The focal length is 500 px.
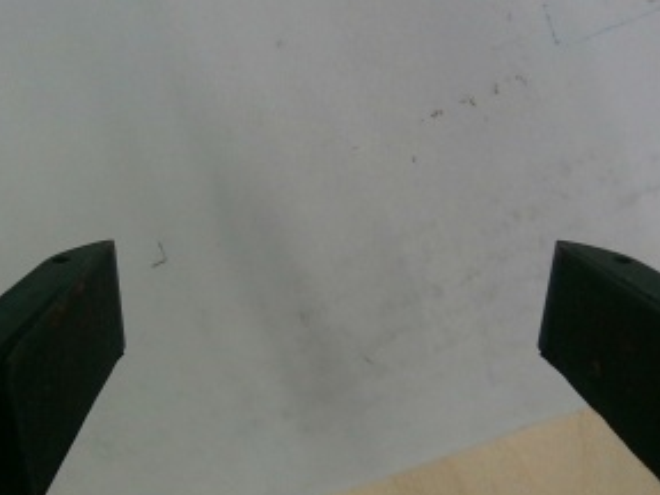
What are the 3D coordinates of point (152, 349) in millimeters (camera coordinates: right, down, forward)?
(-65, 37, 177)

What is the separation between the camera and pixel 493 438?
191mm

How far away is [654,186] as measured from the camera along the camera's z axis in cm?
18.0

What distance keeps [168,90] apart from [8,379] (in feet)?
0.419

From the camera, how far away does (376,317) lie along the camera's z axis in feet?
0.593

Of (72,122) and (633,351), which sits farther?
(72,122)

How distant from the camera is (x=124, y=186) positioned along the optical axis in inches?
6.61

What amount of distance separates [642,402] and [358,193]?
10.9cm

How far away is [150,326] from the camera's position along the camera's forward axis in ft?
0.578

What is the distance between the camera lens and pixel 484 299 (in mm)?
182

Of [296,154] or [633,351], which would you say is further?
[296,154]

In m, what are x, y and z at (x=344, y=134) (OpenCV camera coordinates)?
(0.005, -0.039, 0.170)

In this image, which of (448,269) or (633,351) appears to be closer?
(633,351)

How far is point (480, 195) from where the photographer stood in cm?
17.6

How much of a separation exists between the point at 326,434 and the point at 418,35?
14.4 centimetres

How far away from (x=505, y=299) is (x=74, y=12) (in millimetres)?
178

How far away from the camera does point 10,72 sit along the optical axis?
0.159 metres

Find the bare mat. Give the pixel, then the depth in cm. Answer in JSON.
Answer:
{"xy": [315, 134], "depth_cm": 16.9}
